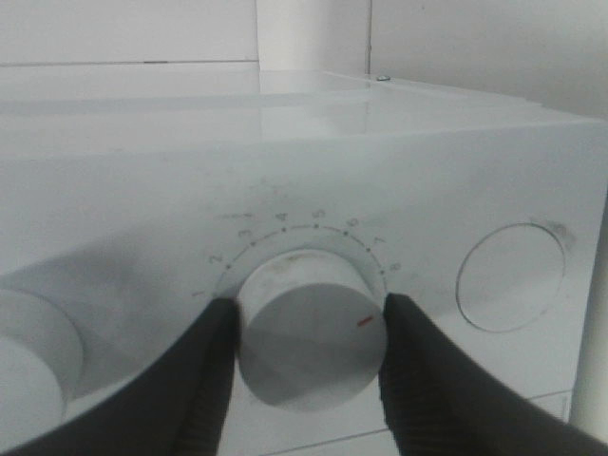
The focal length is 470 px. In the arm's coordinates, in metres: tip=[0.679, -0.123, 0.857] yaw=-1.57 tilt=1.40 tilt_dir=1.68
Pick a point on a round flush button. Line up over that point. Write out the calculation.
Round flush button: pixel (508, 275)
Going straight down, the gripper lands at: (304, 333)
Offset right in the picture ≈ -0.011 m (as if seen from straight overhead; perspective puts the point's pixel right of the landing spot)
Offset up in the picture ≈ 0.004 m
Picture right, in the arm's axes = (cos(yaw), sin(yaw)) = (cos(-1.57), sin(-1.57)) = (0.001, -1.000)
Picture up, in the arm's axes = (-sin(yaw), cos(yaw)) = (1.000, 0.001)
Move = offset right × picture right + offset up × picture up = -0.011 × (0.001, -1.000) + 0.004 × (1.000, 0.001) = (0.004, 0.011) m
Goal = tip + move = (0.679, -0.123) + (0.004, 0.011) = (0.683, -0.112) m
Length of the move = √(0.004² + 0.011²) = 0.012 m
Already lined up (within 0.02 m)? 0.012 < 0.02, so yes
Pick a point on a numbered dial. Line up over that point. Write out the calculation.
Numbered dial: pixel (305, 366)
Going straight down, the gripper lands at: (304, 333)
Offset right in the picture ≈ 0.011 m
Offset up in the picture ≈ 0.000 m
Picture right, in the arm's axes = (cos(yaw), sin(yaw)) = (cos(-1.57), sin(-1.57)) = (0.001, -1.000)
Picture up, in the arm's axes = (-sin(yaw), cos(yaw)) = (1.000, 0.001)
Move = offset right × picture right + offset up × picture up = 0.011 × (0.001, -1.000) + 0.000 × (1.000, 0.001) = (0.000, -0.011) m
Goal = tip + move = (0.679, -0.123) + (0.000, -0.011) = (0.679, -0.134) m
Length of the move = √(0.000² + (-0.011)²) = 0.011 m
Already lined up (within 0.02 m)? 0.011 < 0.02, so yes
